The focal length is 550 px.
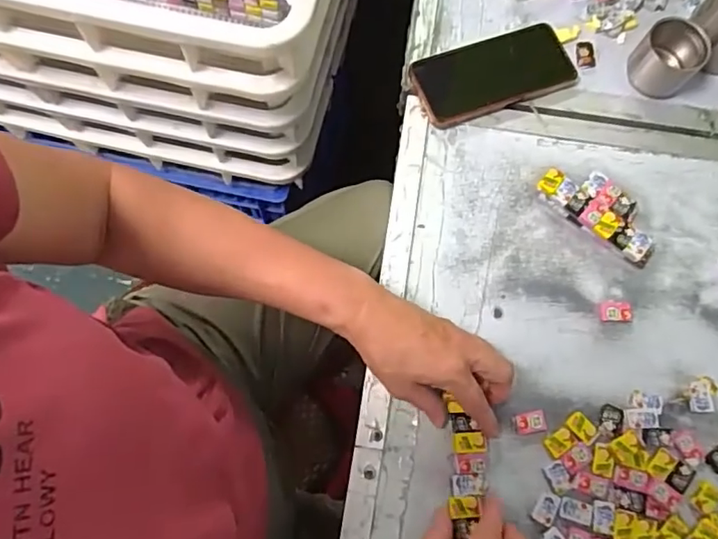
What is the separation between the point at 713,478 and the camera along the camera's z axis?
457 mm

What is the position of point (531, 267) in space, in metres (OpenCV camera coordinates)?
(0.166, -0.002, 0.521)

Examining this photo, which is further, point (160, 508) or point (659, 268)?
point (659, 268)

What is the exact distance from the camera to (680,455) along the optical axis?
0.461 metres

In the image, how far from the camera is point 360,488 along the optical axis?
460mm

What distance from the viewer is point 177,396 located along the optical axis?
0.332 m

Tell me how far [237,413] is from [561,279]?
32.1 cm

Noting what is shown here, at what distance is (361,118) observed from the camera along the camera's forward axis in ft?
4.809

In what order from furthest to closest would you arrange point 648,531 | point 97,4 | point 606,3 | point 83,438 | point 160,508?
1. point 606,3
2. point 97,4
3. point 648,531
4. point 160,508
5. point 83,438

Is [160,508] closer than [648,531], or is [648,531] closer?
[160,508]

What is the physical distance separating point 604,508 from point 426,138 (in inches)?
14.94

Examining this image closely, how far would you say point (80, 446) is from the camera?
25.1 cm

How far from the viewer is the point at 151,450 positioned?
29.2 cm

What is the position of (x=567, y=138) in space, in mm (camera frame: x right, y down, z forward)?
(215, -135, 562)

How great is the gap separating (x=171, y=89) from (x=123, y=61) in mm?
56

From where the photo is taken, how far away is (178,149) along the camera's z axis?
0.718 meters

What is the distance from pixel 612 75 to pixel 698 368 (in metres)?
0.313

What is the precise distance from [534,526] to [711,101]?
1.541 feet

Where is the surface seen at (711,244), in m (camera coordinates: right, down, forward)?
(0.344, -0.024, 0.528)

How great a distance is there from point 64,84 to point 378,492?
0.550m

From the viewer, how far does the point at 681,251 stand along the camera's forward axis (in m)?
0.526

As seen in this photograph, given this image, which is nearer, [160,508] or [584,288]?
[160,508]

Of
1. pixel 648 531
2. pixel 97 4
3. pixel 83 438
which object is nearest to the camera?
pixel 83 438
